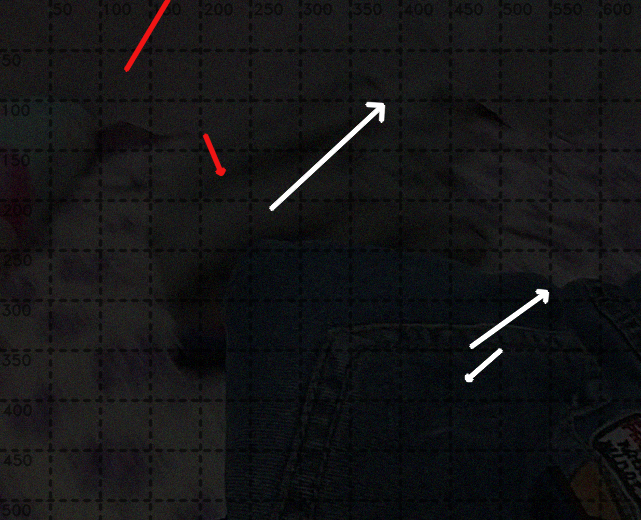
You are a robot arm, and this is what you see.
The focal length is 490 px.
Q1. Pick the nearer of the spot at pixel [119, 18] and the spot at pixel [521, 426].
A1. The spot at pixel [521, 426].

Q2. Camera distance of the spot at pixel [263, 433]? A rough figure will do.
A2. Approx. 4 inches.

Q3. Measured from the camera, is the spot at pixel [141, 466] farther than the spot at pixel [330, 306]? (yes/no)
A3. Yes.

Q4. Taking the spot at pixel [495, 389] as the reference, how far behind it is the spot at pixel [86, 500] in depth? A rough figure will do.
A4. Approx. 4 inches.

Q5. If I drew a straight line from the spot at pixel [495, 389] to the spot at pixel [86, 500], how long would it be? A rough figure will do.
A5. Approx. 9 inches.

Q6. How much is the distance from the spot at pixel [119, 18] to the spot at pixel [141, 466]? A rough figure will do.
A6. Approx. 24 inches.

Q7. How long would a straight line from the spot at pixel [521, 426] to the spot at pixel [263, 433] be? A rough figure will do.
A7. Approx. 3 inches.

